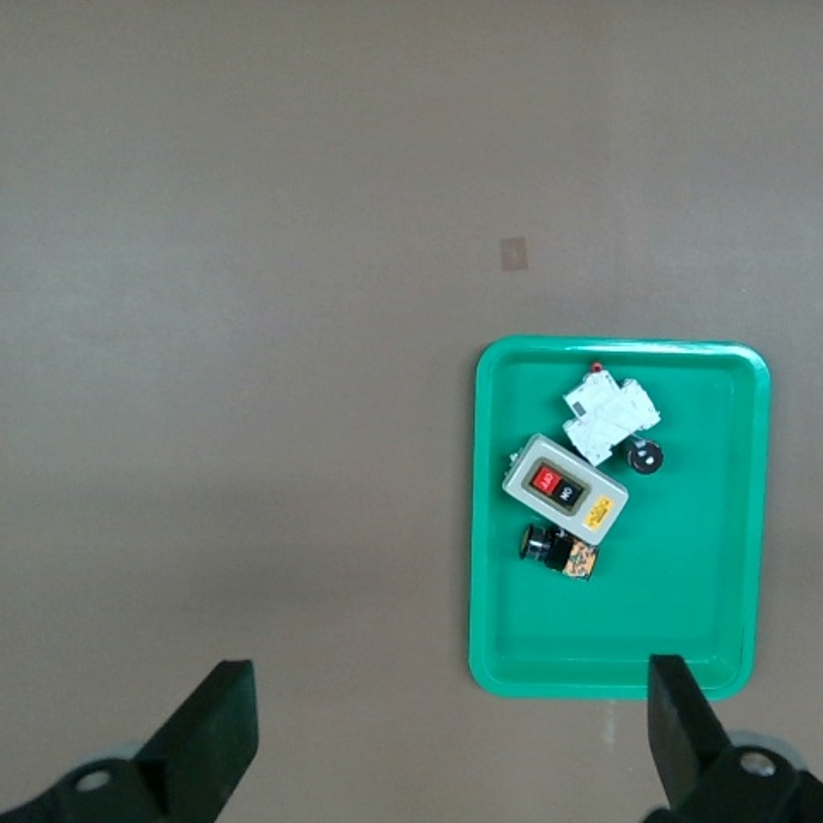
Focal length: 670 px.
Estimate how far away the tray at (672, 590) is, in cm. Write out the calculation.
Real size ≈ 32.7 cm
Opposite edges: (613, 697), (624, 341)
Apparent size = sqrt((624 - 613)^2 + (697 - 341)^2) = 356 px
Depth = focal length * real size / apparent size = 670 * 32.7 / 356 = 61.5 cm
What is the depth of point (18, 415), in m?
0.609
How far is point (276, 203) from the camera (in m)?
0.596
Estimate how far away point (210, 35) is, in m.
0.582
